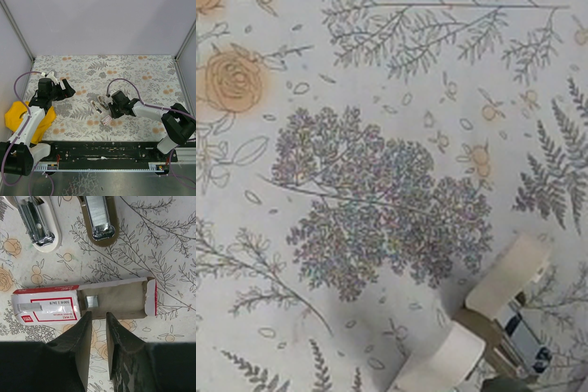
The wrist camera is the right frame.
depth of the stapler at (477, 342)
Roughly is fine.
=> Approx. 0.29 meters.
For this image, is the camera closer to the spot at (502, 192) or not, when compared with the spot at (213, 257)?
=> Nope.
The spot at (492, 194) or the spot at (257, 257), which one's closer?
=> The spot at (257, 257).
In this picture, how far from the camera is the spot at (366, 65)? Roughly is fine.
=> Approx. 0.36 meters.
